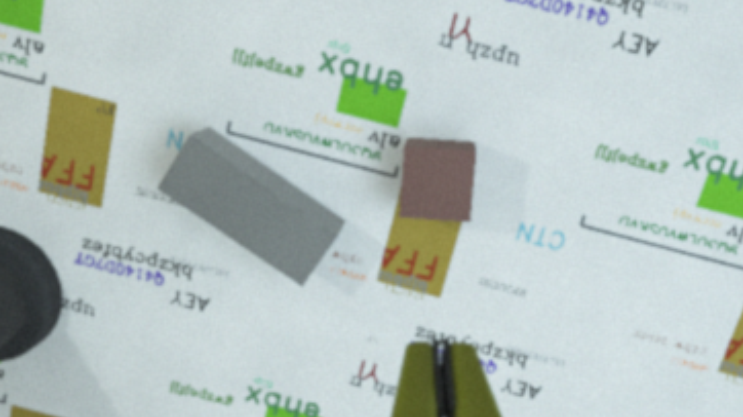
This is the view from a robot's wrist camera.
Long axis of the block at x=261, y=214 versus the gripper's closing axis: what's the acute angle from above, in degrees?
34
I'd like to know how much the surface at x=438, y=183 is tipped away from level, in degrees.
0
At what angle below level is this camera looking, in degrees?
77
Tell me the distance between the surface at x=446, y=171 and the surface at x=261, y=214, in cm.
11.0
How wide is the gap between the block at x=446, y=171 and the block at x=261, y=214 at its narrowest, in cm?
3.8
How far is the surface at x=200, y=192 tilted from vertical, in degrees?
90
